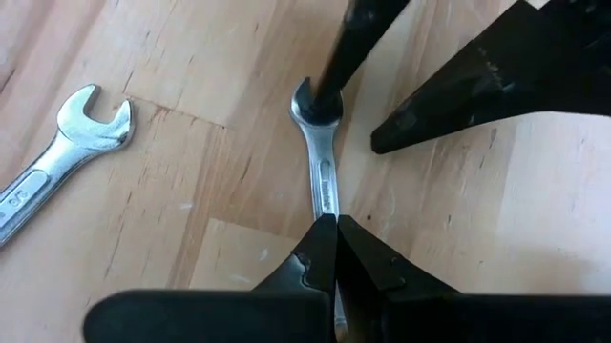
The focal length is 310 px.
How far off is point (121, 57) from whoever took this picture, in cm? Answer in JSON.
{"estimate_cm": 11.0}
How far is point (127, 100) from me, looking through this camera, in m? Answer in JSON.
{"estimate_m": 0.108}
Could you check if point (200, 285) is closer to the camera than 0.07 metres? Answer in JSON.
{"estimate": false}
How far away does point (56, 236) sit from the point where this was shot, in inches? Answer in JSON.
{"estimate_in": 3.9}
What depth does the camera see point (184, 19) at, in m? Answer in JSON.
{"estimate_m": 0.117}
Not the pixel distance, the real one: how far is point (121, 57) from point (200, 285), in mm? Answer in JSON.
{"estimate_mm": 87}
